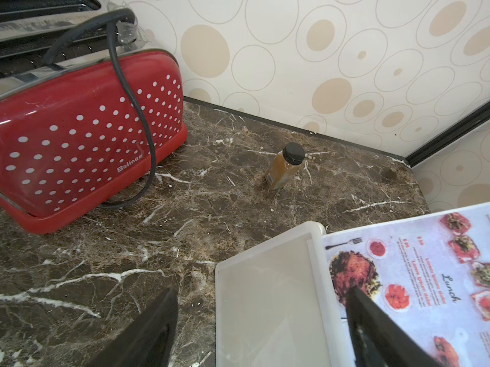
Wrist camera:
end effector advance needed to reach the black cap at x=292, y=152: 30.9 centimetres
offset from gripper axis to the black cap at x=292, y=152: Right: 6.0 centimetres, then down: 3.9 centimetres
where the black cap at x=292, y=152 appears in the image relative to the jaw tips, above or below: Above
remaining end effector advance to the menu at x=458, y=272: 4.4 centimetres
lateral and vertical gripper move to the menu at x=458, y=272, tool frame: Right: 14.4 centimetres, then down: 3.4 centimetres
